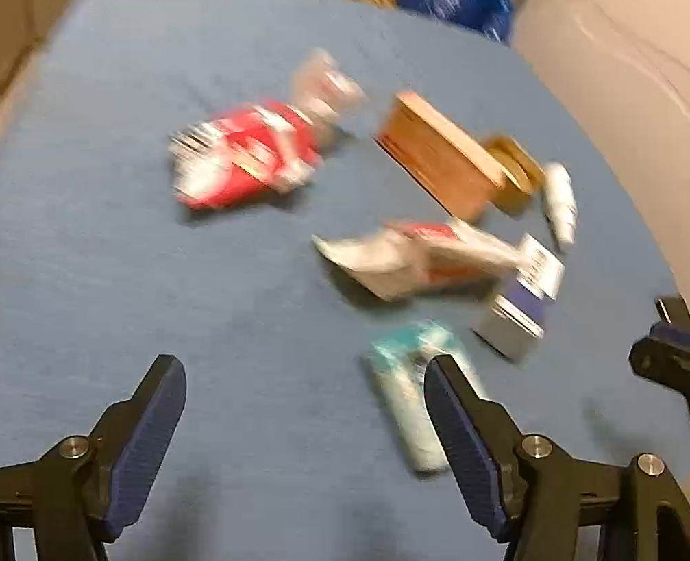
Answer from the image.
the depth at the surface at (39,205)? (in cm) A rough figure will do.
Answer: 20 cm
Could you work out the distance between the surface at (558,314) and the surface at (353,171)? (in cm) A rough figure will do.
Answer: 20 cm
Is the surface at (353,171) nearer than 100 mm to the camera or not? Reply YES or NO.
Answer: NO
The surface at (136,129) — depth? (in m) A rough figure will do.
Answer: 0.26 m
